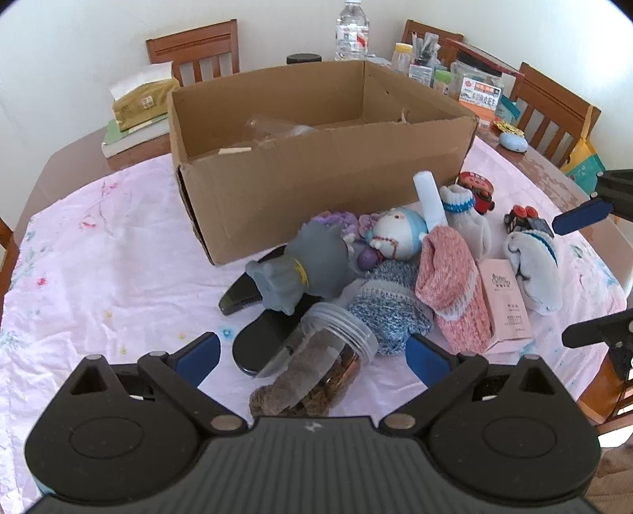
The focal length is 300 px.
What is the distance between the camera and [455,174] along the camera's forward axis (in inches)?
11.85

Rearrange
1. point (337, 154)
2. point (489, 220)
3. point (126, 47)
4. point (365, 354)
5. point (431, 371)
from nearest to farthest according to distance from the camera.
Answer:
point (431, 371) → point (365, 354) → point (337, 154) → point (489, 220) → point (126, 47)

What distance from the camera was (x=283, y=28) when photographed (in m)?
1.01

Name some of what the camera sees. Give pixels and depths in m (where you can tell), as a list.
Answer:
- doll [400,233]: 0.227 m
- pink carton [506,304]: 0.196 m
- clear plastic jar [320,367]
- open cardboard box [316,166]: 0.211 m
- pink tablecloth [99,276]: 0.240 m
- water bottle [351,31]

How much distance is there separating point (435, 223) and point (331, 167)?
9.4 centimetres

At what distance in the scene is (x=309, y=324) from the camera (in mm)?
172

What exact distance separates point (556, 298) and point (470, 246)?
0.11 meters

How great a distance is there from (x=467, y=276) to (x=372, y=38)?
158.8 centimetres

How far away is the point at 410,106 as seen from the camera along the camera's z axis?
1.086ft

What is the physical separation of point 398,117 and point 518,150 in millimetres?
265

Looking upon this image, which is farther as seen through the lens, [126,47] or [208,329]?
[126,47]

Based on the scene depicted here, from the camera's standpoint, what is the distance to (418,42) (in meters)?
0.47

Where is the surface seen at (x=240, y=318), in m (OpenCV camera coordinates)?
(-0.056, 0.041, 0.222)

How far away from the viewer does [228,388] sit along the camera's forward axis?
0.615 feet

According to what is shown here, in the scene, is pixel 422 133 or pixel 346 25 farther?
pixel 346 25

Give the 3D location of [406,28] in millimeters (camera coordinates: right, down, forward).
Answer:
(494, -1253, 1119)

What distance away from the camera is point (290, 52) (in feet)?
3.66

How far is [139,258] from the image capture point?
0.839ft
